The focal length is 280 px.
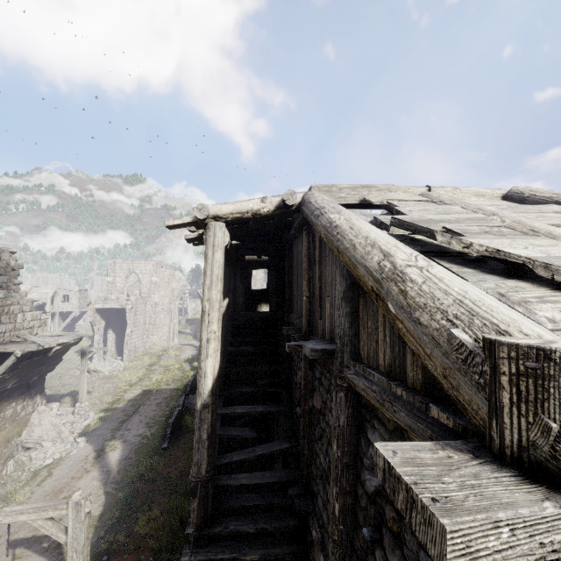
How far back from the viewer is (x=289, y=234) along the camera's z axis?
8.04 metres

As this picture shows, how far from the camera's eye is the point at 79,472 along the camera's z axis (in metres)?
13.1

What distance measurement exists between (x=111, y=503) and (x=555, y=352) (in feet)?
51.7

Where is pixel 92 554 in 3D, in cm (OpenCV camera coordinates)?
(-627, 913, 935)

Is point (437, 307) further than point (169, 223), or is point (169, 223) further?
point (169, 223)

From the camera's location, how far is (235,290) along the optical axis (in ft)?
33.9

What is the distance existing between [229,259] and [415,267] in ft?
20.9

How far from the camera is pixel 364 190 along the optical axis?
6.04m

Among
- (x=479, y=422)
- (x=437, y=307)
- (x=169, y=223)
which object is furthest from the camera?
(x=169, y=223)

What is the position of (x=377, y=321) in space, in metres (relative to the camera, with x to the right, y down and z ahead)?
(0.98, 0.41, 2.84)

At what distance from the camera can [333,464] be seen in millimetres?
3404

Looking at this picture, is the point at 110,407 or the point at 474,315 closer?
the point at 474,315

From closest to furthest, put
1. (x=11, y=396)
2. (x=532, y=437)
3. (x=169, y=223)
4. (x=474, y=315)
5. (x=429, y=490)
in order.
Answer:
(x=429, y=490)
(x=532, y=437)
(x=474, y=315)
(x=169, y=223)
(x=11, y=396)

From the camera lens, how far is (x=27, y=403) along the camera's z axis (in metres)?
14.9

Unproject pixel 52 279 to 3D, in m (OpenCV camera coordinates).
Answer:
(-51.69, -0.30, 63.50)

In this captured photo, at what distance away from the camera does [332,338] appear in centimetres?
427

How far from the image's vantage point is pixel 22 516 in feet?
17.6

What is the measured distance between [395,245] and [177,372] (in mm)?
27243

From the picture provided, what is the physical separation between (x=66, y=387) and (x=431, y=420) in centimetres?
2925

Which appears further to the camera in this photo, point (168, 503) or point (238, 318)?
point (168, 503)

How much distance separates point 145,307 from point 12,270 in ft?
59.8

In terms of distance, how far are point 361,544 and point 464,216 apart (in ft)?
14.9

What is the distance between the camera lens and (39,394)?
1576 cm
